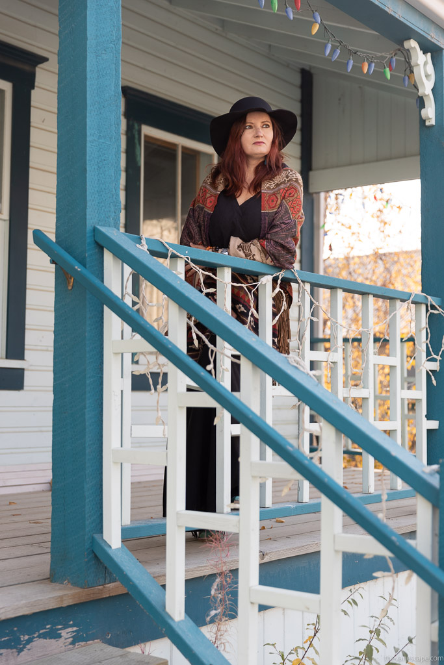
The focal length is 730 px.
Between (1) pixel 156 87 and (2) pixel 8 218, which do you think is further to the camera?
(1) pixel 156 87

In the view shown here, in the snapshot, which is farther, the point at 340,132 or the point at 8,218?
the point at 340,132

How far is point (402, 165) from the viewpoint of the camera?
20.6 ft

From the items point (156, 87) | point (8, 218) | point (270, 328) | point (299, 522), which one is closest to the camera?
point (270, 328)

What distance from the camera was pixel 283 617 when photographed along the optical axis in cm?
262

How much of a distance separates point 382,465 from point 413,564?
0.64 feet

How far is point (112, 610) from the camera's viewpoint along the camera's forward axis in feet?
6.70

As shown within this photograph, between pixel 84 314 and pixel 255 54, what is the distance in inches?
187

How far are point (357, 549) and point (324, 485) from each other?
146 millimetres

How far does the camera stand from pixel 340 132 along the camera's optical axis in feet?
21.8

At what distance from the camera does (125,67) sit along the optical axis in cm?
508

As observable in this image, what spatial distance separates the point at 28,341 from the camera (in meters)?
4.55

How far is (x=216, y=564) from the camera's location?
7.32 feet

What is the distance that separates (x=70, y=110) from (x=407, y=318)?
36.8 ft

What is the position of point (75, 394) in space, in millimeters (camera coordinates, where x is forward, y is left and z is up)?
(2094, 423, -179)

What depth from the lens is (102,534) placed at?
2.04 meters

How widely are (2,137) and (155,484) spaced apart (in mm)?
2357

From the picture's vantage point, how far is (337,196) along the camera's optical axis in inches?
495

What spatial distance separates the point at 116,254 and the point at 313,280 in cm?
104

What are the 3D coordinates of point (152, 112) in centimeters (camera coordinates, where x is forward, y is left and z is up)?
(530, 51, 161)

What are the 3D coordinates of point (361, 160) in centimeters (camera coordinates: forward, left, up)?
(652, -125, 154)

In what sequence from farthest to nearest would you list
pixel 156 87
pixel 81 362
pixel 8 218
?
pixel 156 87 > pixel 8 218 > pixel 81 362

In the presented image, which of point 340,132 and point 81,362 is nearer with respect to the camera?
point 81,362
